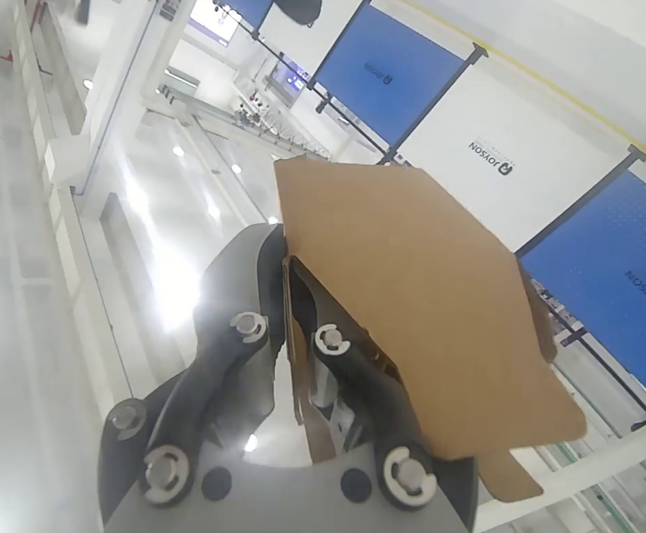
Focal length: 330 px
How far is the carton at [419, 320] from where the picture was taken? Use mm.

98 mm.

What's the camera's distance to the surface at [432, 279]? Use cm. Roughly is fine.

11 cm.

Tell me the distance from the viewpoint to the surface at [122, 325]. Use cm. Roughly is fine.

481 cm.

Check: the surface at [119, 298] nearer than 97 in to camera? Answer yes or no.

No.

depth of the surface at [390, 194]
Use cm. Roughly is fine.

15 cm.

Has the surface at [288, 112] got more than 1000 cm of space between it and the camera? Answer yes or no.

No.

